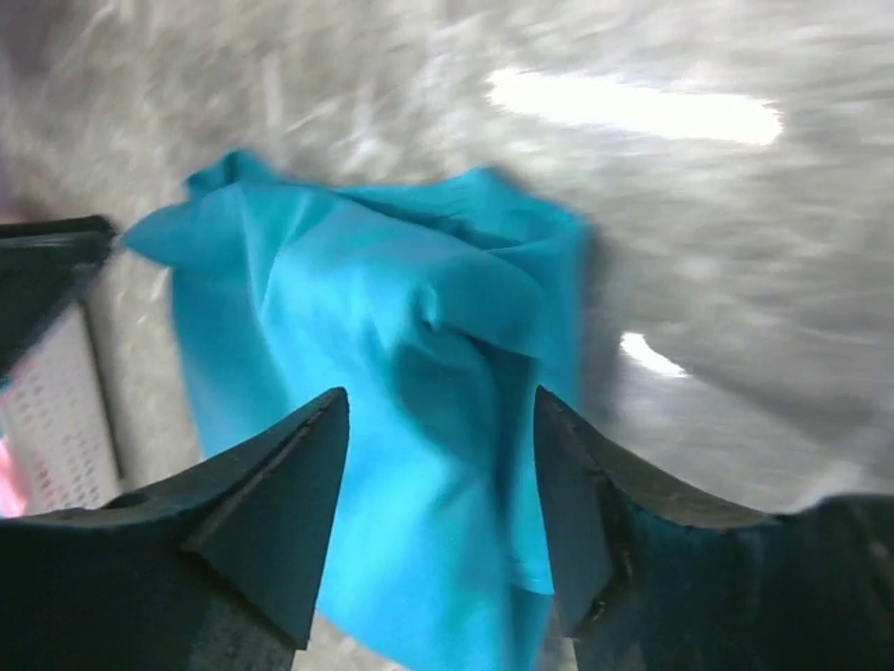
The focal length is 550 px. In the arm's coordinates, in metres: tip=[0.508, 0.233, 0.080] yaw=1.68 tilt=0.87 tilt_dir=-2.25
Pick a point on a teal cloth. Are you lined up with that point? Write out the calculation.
Teal cloth: pixel (423, 299)
Going straight down, the gripper lands at: (487, 378)
Gap right in the picture ≈ -0.006 m
Gap up in the picture ≈ 0.028 m
Picture right, in the arm's axes = (cos(yaw), sin(yaw)) = (cos(1.68), sin(1.68)) = (-0.109, 0.994)
Picture up, in the arm's axes = (-sin(yaw), cos(yaw)) = (-0.994, -0.109)
Move = gap right · picture right + gap up · picture up = -0.006 · (-0.109, 0.994) + 0.028 · (-0.994, -0.109) = (-0.027, -0.009) m
New position = tip + move = (0.508, 0.233) + (-0.027, -0.009) = (0.481, 0.224) m
Distance to move = √((-0.027)² + (-0.009)²) = 0.028 m
Lined up (within 0.02 m)? 0.028 ≥ 0.02, so no
